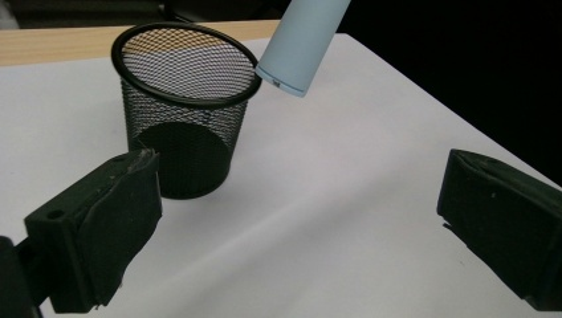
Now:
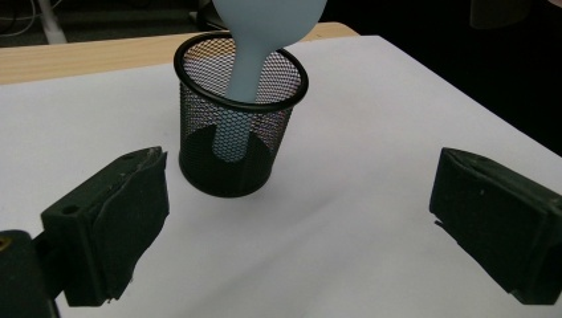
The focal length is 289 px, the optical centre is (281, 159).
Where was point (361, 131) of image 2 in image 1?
[326, 130]
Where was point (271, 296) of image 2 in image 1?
[225, 302]
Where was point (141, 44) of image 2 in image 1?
[95, 35]
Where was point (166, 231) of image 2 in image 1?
hidden
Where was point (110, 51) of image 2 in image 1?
[59, 40]
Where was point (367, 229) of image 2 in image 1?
[329, 229]
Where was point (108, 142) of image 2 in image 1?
[48, 140]
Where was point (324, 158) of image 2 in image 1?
[287, 157]
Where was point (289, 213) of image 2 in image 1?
[248, 215]
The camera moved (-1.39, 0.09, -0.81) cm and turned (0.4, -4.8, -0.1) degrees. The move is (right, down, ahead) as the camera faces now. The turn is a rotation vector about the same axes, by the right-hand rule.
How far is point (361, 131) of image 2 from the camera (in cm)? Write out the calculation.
In image 1: (326, 130)
Lens distortion: small
Without the rotation = (326, 130) rotated by (-0.4, 4.8, 0.1) degrees = (351, 132)
Parallax in x = 351 - 361 = -10 px
Pixels from centre = 351 - 281 = 70 px
Depth = (focal length * move right - pixels from centre * move ahead) / parallax = (289 * (-1.39) - 70 * (-0.81)) / (-10) = (-401.71 - (-56.7)) / (-10) = -345.01 / (-10) = 34.5 cm
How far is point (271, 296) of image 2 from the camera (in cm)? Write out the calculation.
In image 1: (225, 302)
Lens distortion: small
Without the rotation = (225, 302) rotated by (-0.4, 4.8, 0.1) degrees = (249, 303)
Parallax in x = 249 - 271 = -22 px
Pixels from centre = 249 - 281 = -32 px
Depth = (focal length * move right - pixels from centre * move ahead) / parallax = (289 * (-1.39) - (-32) * (-0.81)) / (-22) = (-401.71 - 25.92) / (-22) = -427.63 / (-22) = 19.4 cm
